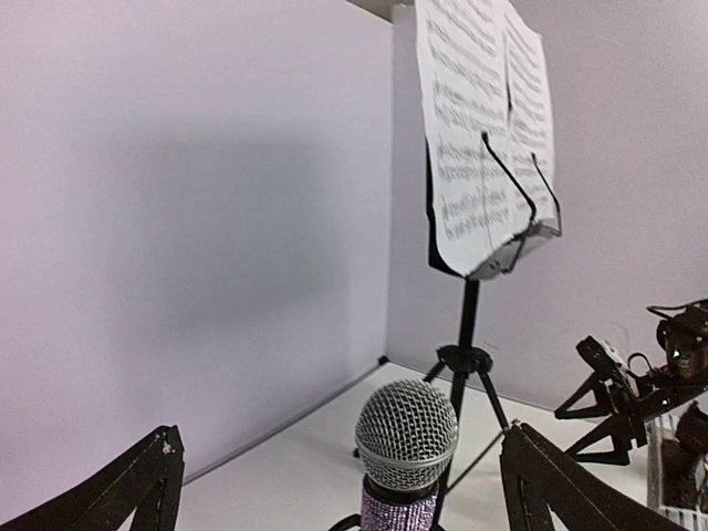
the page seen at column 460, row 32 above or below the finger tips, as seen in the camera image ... above
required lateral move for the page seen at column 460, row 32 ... right
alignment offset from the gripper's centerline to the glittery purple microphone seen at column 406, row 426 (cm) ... 2.8 to the right, 4.4 down
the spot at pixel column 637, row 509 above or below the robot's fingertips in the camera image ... below
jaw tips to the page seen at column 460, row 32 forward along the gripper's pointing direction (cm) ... 25.6
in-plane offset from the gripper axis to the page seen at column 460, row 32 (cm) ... 9.6 to the right, 14.4 up
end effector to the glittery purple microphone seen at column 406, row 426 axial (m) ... 0.046
